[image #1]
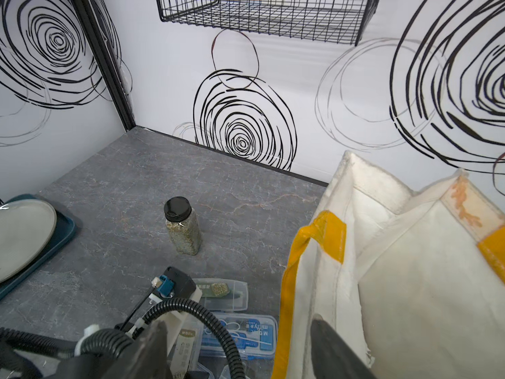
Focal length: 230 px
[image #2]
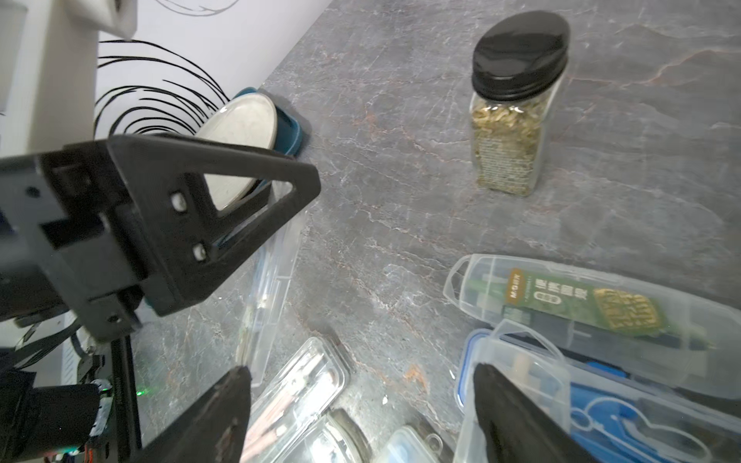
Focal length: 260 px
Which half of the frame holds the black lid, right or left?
right
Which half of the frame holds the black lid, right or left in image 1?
left
